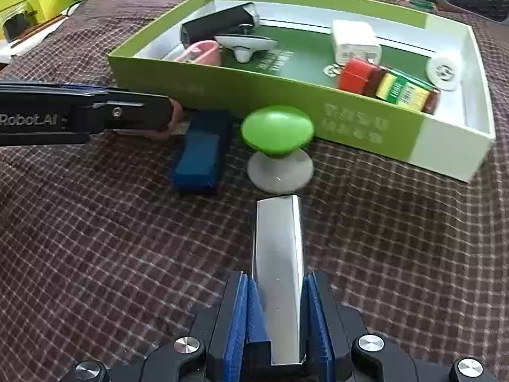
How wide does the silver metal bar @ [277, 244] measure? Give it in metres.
0.017 m.

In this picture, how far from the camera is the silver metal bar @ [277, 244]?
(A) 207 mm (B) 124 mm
B

